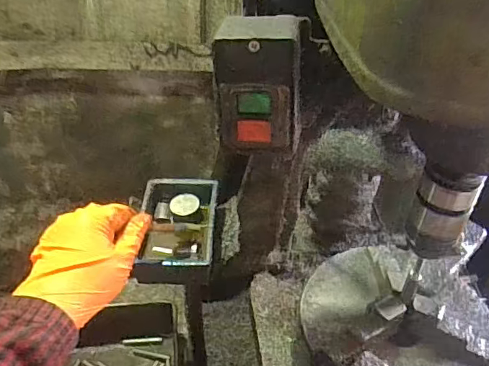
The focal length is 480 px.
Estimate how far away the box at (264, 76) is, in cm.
33.6
